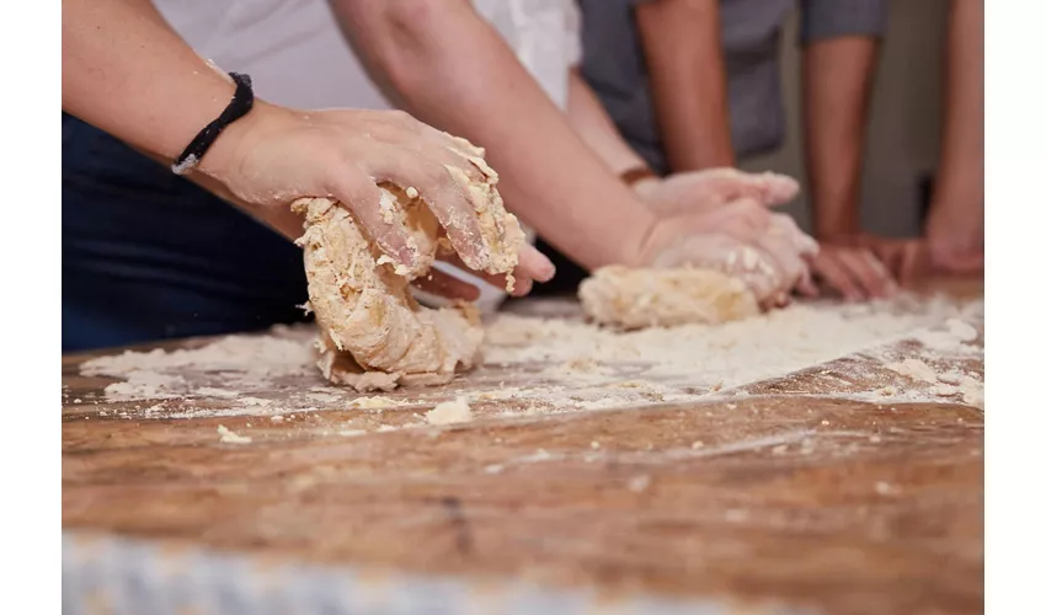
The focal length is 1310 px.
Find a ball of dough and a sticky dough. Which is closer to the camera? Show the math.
Ball of dough: pixel (665, 297), depth ≈ 86.7 cm
Sticky dough: pixel (383, 292), depth ≈ 66.8 cm
Comparison: 66.8 < 86.7
Closer: sticky dough
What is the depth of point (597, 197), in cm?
91.9
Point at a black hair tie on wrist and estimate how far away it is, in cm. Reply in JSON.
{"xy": [217, 126], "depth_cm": 67.7}
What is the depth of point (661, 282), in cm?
87.0
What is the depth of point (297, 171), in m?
0.656
